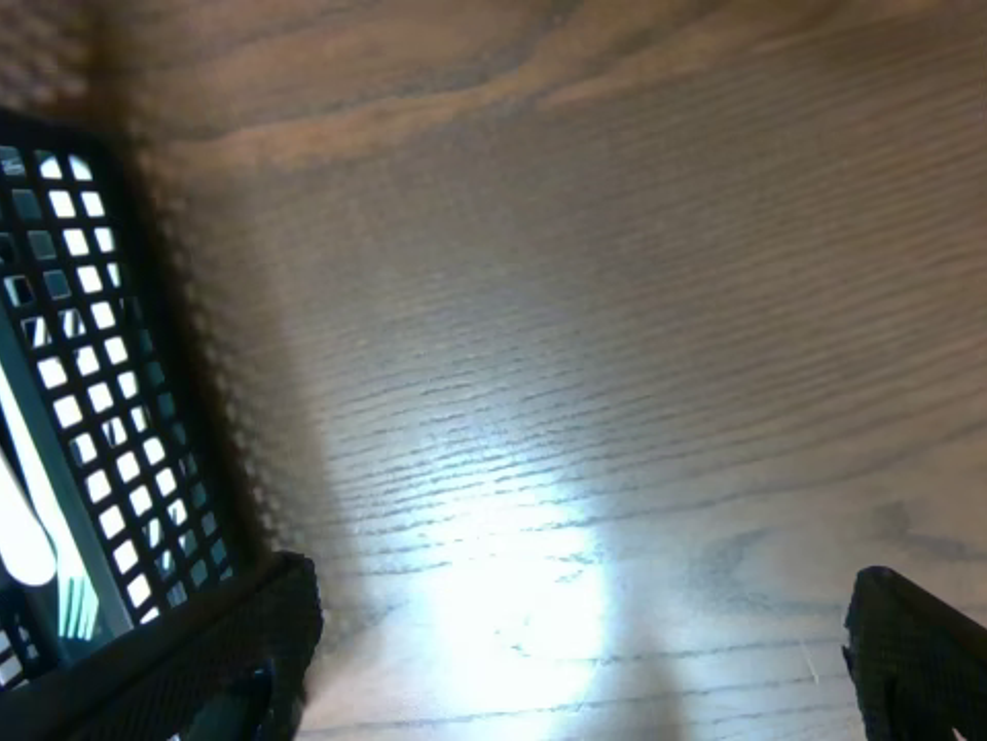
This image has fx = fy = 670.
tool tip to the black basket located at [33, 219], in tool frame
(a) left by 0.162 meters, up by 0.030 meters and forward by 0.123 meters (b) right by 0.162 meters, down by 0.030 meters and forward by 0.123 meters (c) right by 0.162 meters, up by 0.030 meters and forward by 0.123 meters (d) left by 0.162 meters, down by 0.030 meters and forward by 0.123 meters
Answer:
(a)
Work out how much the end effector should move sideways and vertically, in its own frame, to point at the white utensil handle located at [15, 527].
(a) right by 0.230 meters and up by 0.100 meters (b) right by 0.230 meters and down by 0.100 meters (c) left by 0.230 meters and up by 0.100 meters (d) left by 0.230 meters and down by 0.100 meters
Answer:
(d)
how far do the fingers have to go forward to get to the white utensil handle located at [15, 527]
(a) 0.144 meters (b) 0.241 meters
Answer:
(a)
